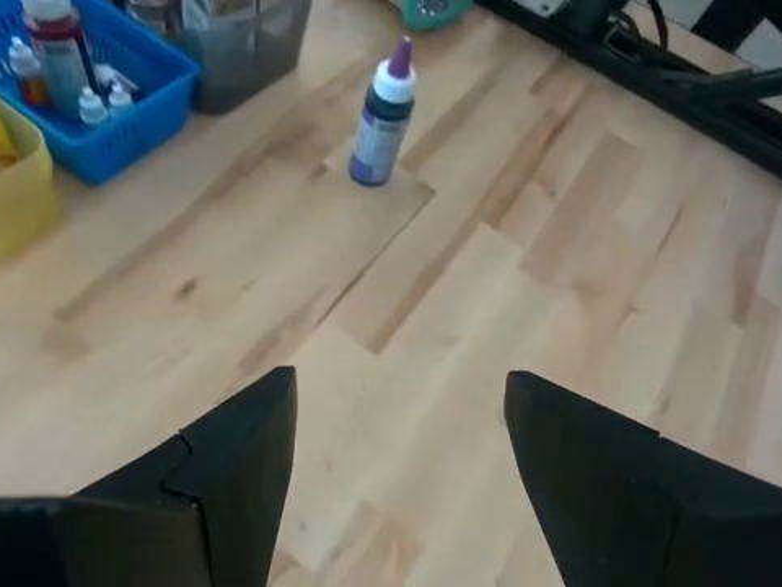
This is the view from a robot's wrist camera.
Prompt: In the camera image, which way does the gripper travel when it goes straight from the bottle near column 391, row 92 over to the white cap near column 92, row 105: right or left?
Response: left

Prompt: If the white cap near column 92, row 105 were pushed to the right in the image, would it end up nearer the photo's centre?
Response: yes

